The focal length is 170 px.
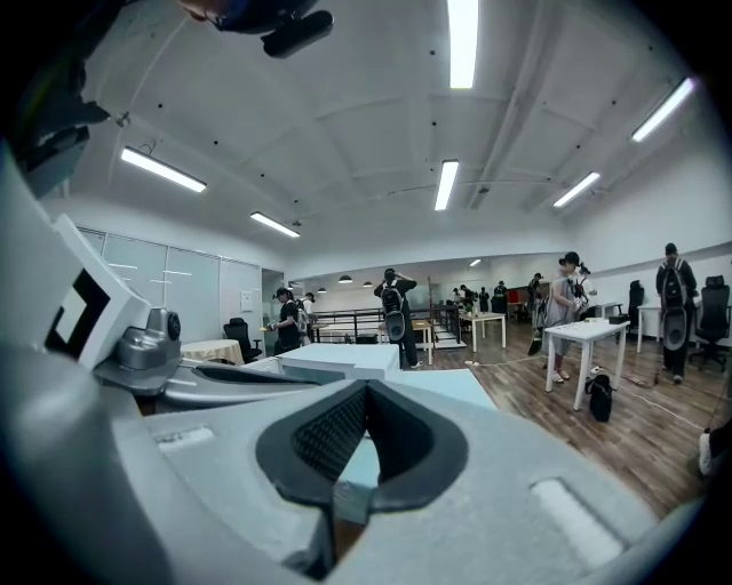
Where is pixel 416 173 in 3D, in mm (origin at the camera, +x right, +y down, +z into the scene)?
(917, -2289, 2780)

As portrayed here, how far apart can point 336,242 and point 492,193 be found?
3.928 metres

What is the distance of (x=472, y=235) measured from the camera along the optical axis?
11.919 ft

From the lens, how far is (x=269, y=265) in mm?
4061

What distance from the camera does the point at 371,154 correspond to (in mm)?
2380

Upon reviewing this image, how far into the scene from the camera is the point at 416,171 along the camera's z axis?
9.037 feet

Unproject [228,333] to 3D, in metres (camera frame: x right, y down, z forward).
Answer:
(-2.562, 0.700, 2.628)

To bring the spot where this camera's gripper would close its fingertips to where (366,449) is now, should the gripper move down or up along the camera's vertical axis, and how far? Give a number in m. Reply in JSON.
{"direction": "down", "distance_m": 0.411}

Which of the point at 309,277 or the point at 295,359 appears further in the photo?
the point at 309,277

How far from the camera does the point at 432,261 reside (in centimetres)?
386.2

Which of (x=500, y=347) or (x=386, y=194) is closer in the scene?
(x=386, y=194)

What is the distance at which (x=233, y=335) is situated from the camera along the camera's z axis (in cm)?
273.3

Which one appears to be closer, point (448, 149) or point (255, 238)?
point (448, 149)

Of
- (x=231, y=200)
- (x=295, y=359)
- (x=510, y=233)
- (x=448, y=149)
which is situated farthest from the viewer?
(x=510, y=233)

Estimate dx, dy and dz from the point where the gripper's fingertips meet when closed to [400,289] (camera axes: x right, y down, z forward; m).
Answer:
(0.500, -0.133, 2.445)

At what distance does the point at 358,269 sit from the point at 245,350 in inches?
122.33

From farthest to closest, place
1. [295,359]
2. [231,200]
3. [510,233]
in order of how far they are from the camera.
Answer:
1. [510,233]
2. [231,200]
3. [295,359]

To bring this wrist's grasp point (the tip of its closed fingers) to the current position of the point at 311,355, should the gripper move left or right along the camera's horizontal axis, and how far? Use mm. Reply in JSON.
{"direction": "left", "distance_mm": 205}

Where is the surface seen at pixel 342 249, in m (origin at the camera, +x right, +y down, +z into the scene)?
(-0.661, -1.185, 4.393)

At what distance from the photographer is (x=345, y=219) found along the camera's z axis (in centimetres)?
435.1

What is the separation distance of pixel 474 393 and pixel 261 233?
191.47 inches

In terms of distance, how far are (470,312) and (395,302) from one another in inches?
89.22

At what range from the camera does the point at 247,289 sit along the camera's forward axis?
3.395m

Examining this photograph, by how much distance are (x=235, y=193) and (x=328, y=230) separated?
7.995ft

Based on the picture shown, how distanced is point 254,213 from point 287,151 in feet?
3.666

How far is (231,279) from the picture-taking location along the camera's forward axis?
9.891 ft

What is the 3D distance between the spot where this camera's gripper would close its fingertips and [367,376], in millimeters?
397
